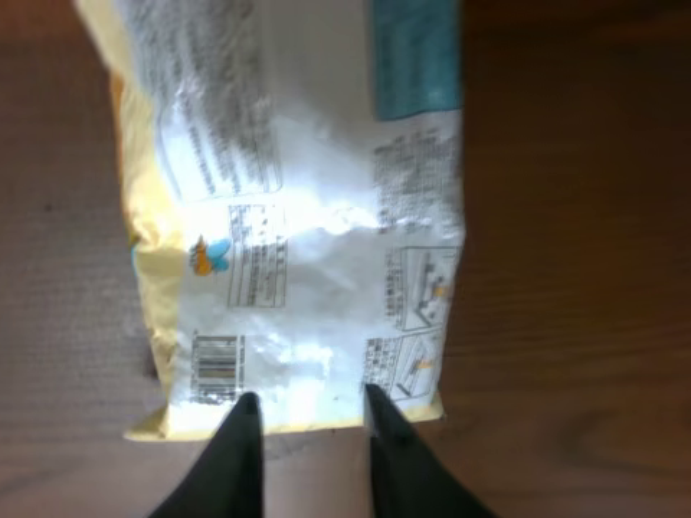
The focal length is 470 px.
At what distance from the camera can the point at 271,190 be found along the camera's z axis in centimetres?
13.9

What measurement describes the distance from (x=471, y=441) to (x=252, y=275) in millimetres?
167

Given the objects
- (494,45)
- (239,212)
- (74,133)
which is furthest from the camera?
(494,45)

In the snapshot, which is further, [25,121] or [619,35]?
[619,35]

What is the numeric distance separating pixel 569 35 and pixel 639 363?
0.561 feet

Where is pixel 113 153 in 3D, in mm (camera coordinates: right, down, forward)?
(-87, -40, 166)

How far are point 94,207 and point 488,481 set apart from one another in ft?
0.799

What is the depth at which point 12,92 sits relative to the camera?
5.99 inches

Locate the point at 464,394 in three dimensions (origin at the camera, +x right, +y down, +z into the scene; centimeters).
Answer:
(5.9, 6.8, 24.1)

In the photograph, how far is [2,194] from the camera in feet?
0.530

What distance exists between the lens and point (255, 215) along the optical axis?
14.1 cm

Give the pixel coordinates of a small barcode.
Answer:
(215, 370)

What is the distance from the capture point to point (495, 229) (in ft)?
0.701

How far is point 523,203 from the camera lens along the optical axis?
21.2cm

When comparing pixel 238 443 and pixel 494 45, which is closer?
pixel 238 443

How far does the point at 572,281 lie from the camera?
0.232 m

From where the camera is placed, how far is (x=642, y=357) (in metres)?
0.258

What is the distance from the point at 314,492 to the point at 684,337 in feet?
0.685
